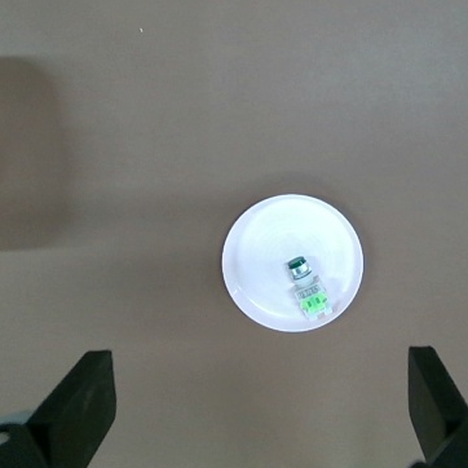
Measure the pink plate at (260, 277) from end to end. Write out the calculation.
Real span: about 18.4 cm
Endpoints: (243, 213), (341, 312)
Span in pixels = sqrt((341 - 243)^2 + (312 - 213)^2) = 139 px
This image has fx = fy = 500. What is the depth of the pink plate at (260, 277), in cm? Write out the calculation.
Distance = focal length * real span / span in pixels = 500 * 18.4 / 139 = 66.2 cm
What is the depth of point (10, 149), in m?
0.666
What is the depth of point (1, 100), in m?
0.659
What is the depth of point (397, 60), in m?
0.640
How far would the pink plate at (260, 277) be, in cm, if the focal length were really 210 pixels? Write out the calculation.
Distance = focal length * real span / span in pixels = 210 * 18.4 / 139 = 27.8 cm
